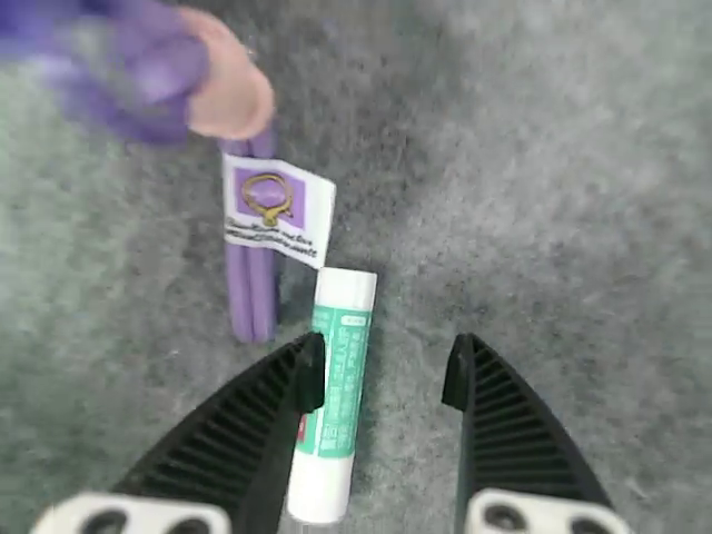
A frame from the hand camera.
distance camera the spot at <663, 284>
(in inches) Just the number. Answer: 6.8
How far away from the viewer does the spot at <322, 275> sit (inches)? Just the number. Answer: 6.6
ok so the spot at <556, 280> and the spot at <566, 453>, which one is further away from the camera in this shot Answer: spot at <556, 280>
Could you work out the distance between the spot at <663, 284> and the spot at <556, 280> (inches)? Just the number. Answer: 1.4
